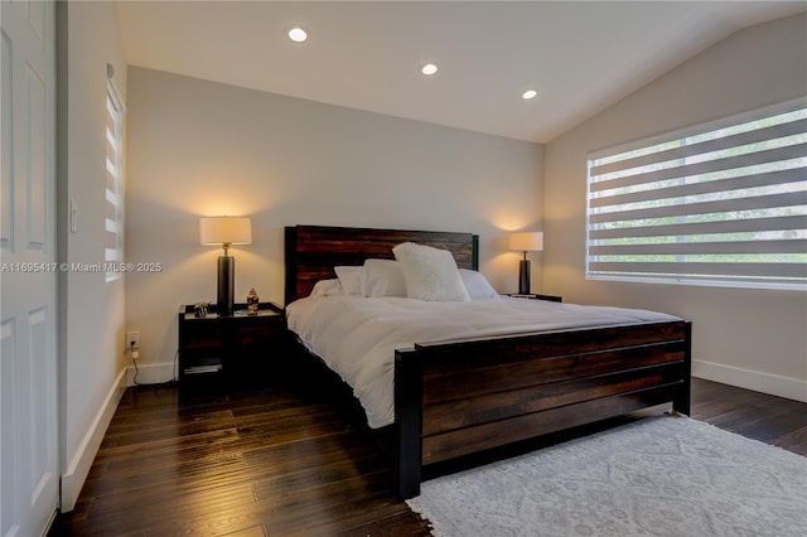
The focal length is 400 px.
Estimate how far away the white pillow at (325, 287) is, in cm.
348.4
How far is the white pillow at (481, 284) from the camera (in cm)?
367.5
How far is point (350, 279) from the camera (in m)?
3.473
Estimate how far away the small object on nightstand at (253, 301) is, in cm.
335.9
